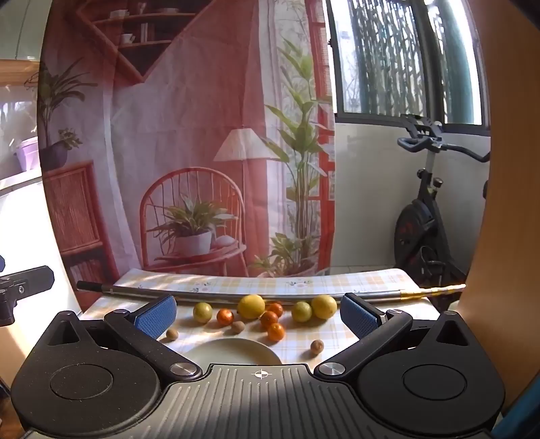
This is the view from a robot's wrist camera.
Pixel (188, 40) appears at a camera distance of 681 millimetres.
Pixel (363, 265) lies at a distance from pixel (302, 343) of about 1358 millimetres.
Pixel (363, 265) is at a depth of 1674 millimetres.
A string stretched from pixel (188, 40) to pixel (283, 176) would measure 685 millimetres.
The vector from pixel (227, 178) to pixel (310, 131) has a length of 438 millimetres.
Ranking pixel (227, 178) and pixel (428, 419) by depth, the farther comes out as pixel (227, 178).
Depth comparison of pixel (302, 343) and pixel (310, 131): the farther is pixel (310, 131).
The camera sees pixel (283, 176) at a depth of 1052 millimetres.
